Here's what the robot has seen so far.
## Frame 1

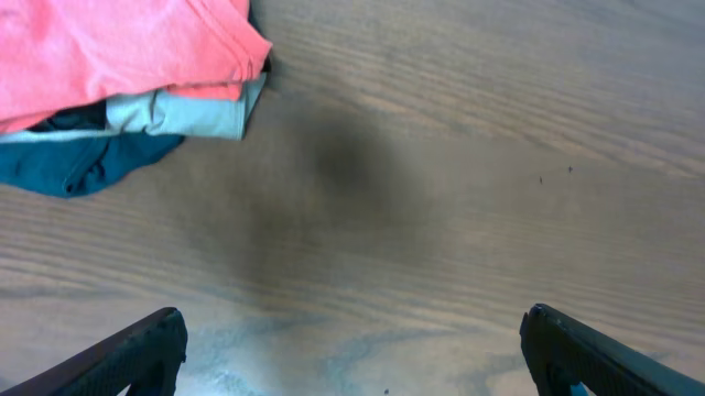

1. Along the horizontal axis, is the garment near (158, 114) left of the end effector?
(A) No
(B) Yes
B
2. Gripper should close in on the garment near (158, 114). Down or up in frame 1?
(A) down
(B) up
B
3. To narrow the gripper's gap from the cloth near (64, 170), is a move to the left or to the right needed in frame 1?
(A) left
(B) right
A
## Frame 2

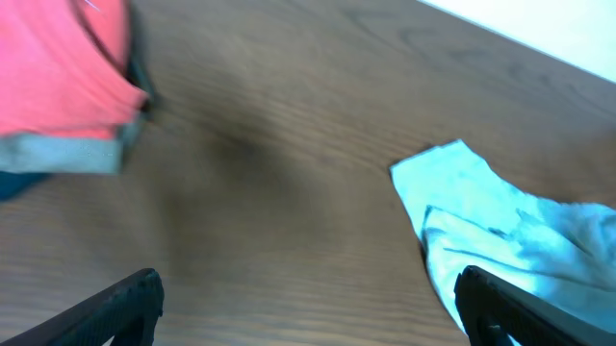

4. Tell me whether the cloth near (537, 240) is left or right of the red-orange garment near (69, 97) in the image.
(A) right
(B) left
A
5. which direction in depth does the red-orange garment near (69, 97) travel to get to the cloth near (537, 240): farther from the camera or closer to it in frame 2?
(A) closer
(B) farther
B
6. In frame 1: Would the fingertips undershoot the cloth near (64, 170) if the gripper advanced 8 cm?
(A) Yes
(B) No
A
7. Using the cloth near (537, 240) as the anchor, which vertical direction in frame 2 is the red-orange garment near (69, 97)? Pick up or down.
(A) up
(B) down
A
